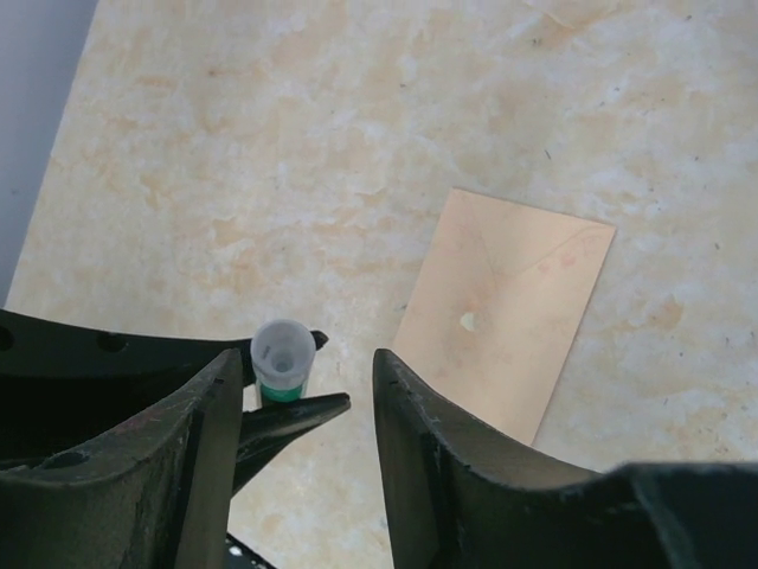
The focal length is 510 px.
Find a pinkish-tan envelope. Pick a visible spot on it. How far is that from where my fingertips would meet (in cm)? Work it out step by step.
Where the fingertips would meet: at (307, 359), depth ≈ 14.9 cm
Pinkish-tan envelope: at (514, 260), depth ≈ 34.6 cm
Forward = object depth - fingertip depth = 34.6 - 14.9 = 19.7 cm
Right of the fingertips ≈ 13.5 cm
Down from the fingertips ≈ -3.9 cm
Distance = √(forward² + right² + down²) = √(19.7² + 13.5² + (-3.9)²) = 24.2 cm
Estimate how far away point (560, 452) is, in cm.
31.8
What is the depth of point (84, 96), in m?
0.625
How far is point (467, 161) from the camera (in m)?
0.373
